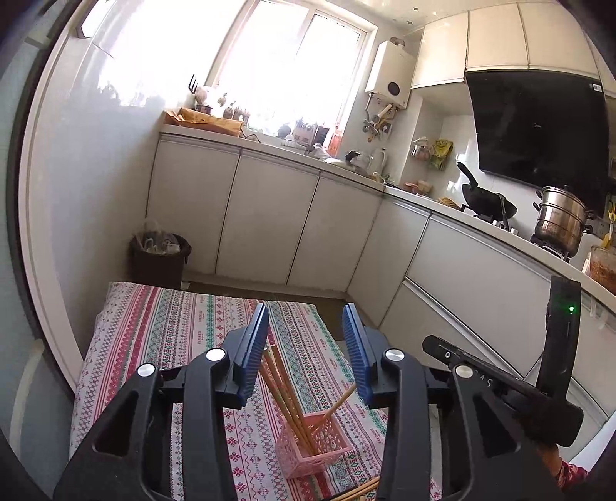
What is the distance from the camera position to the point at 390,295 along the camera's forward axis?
1120 millimetres

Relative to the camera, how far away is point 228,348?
0.265 feet

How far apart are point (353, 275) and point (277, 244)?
531mm

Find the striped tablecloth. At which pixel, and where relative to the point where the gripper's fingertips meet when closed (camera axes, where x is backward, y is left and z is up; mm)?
[161, 335], offset (-291, 316, -144)

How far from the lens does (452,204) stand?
1.200 metres

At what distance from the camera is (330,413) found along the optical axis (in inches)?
11.39

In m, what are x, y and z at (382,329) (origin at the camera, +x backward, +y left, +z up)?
(-1.128, -0.382, -0.393)

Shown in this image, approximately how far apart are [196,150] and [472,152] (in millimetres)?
1660

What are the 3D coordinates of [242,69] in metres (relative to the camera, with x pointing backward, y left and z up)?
(-1.301, 0.476, 1.337)

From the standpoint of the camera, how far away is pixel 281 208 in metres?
1.138

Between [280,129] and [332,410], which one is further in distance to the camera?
[280,129]

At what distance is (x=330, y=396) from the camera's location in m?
0.435

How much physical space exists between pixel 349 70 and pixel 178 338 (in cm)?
209.1

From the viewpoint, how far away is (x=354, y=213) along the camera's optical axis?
1276 mm

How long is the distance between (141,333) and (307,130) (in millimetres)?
1551

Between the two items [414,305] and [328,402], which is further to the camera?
[414,305]

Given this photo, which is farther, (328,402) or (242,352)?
(328,402)

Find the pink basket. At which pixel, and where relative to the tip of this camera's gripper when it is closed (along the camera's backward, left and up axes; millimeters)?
[318,440], offset (-152, -17, -255)

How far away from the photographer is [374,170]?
1648 mm
